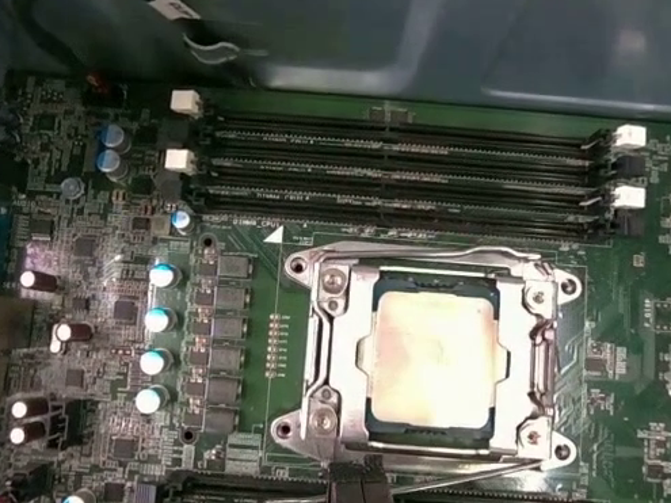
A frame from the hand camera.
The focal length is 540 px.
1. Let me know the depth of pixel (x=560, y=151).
Maybe 19.2 cm.
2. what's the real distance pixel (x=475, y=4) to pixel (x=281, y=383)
roughly 12.7 cm
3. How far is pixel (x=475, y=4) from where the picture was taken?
I'd estimate 14.4 cm.
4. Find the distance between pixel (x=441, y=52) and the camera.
Approximately 16.8 cm.
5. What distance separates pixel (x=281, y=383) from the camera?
It's 18.0 cm away.
